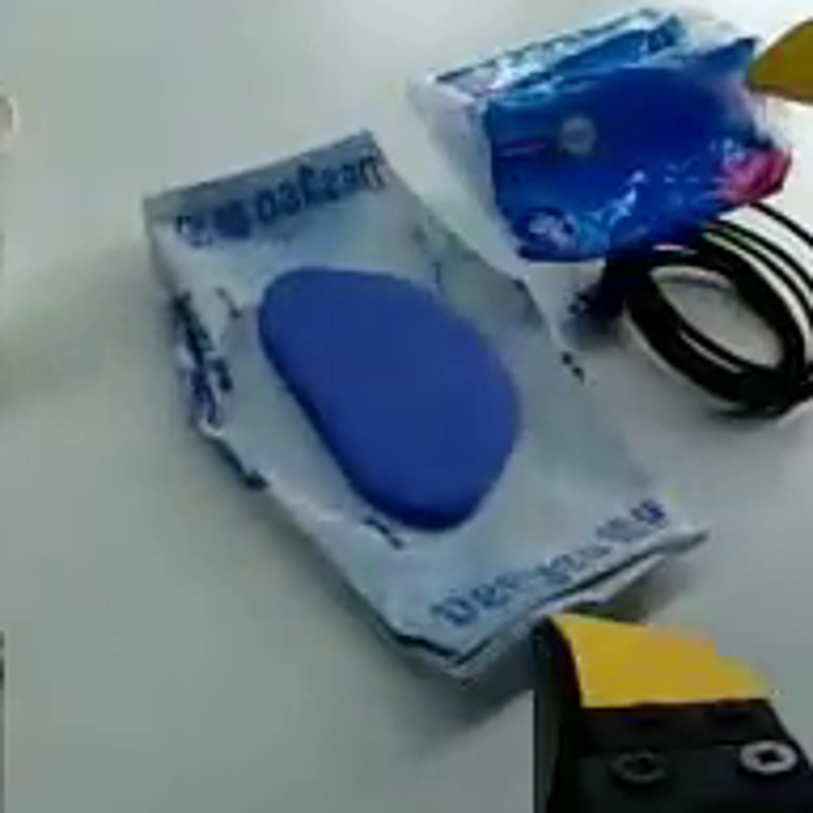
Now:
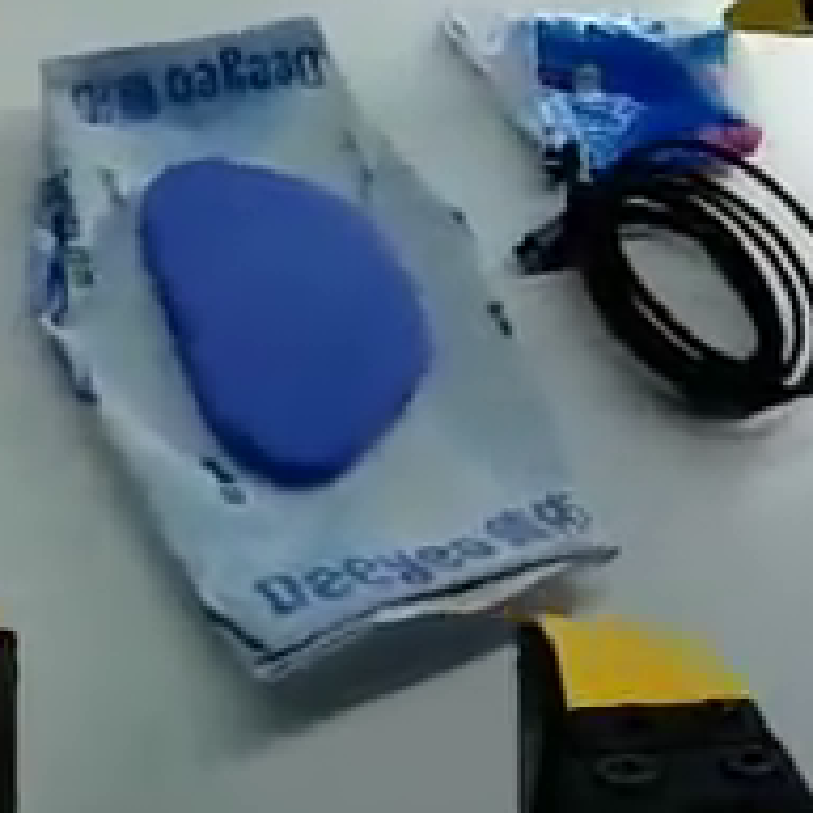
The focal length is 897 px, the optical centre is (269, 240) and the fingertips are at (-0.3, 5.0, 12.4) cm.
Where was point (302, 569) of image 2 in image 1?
[466, 589]
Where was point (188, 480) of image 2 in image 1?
[355, 536]
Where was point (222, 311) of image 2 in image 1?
[348, 395]
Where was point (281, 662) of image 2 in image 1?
[471, 662]
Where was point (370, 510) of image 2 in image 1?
[504, 535]
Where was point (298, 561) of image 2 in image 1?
[460, 583]
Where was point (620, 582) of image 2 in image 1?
[709, 563]
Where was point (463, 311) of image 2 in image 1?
[541, 365]
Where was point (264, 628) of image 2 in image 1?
[451, 639]
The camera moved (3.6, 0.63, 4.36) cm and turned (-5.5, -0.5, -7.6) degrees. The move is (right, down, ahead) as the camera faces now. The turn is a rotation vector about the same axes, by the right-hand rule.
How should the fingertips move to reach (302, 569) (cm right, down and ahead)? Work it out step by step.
In image 1: (466, 589)
Lens distortion: too large to triangulate
Estimated depth ≈ 18.9 cm
Right of the camera ≈ 0.7 cm
Down from the camera ≈ 7.3 cm
From the fingertips = (right, down, depth) - fingertips = (0.7, 7.3, 18.9) - (-0.3, 5.0, 12.4) = (1.0, 2.3, 6.5) cm
Between the fingers? no
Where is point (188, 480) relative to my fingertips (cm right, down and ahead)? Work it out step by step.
In image 1: (355, 536)
Lens distortion: small
Without the rotation = (355, 536) rotated by (5.5, 0.5, 7.6) degrees = (327, 453)
Disparity in x = 327 - 188 = 139 px
Pixels from centre = 327 - 269 = 58 px
Depth = (focal length × move right - pixels from centre × move ahead) / disparity = (897 × 3.6 - 58 × 4.36) / 139 = (3229.2 - 252.88) / 139 = 2976.32 / 139 = 21.4 cm
Right of the camera ≈ -2.0 cm
Down from the camera ≈ 5.9 cm
From the fingertips = (right, down, depth) - fingertips = (-2.0, 5.9, 21.4) - (-0.3, 5.0, 12.4) = (-1.7, 0.9, 9.0) cm
Between the fingers? no
